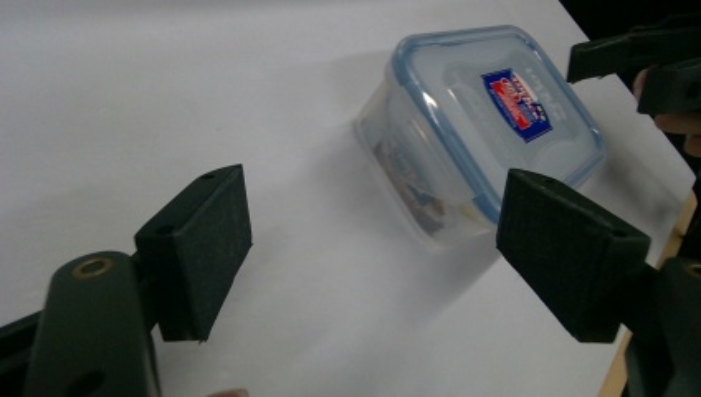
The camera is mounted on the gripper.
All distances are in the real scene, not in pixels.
I'm wondering how far the point at <429, 65> is from the point at <448, 351>. A rough figure will do.
=> 12 cm
Checking: how far is the point at <152, 53> from my camera right now? A rough figure will do.
=> 15 cm
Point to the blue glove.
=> not in frame
How far off is the box near <483, 138> from whoever took this picture? A rough figure will do.
=> 14 cm
